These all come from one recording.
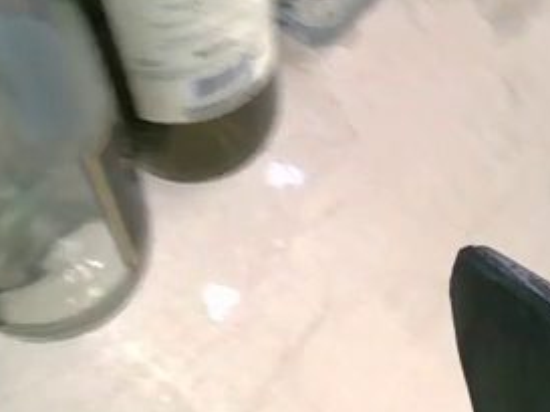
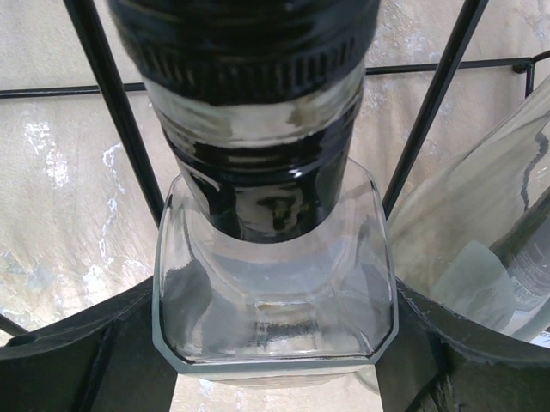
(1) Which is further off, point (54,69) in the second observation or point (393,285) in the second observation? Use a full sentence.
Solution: Comparing how far point (54,69) in the second observation and point (393,285) in the second observation are from the camera, the farther is point (54,69) in the second observation.
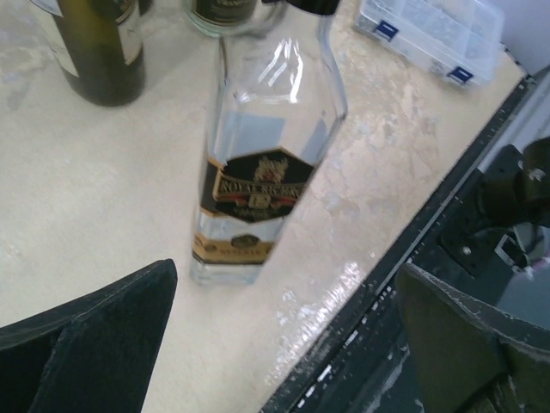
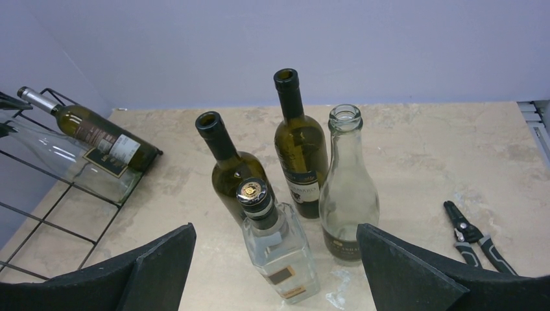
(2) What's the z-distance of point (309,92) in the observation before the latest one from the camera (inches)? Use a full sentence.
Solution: The range from the camera to point (309,92) in the observation before the latest one is 6.9 in.
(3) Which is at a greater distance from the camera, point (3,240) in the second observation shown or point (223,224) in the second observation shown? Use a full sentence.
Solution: Of point (3,240) in the second observation shown and point (223,224) in the second observation shown, the one sitting further away is point (3,240) in the second observation shown.
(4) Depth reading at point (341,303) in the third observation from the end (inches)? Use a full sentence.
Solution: Measured from the camera, point (341,303) in the third observation from the end is 3.8 in away.
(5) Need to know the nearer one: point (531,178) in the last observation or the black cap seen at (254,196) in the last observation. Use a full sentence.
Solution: Comparing point (531,178) in the last observation and the black cap seen at (254,196) in the last observation, the smaller distance from the camera belongs to the black cap seen at (254,196) in the last observation.
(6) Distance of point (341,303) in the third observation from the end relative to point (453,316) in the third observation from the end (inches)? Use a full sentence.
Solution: The direct distance between point (453,316) in the third observation from the end and point (341,303) in the third observation from the end works out to 1.1 in.
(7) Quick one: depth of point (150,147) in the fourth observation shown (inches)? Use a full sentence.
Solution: Relative to the camera, point (150,147) in the fourth observation shown sits at a depth of 26.7 in.
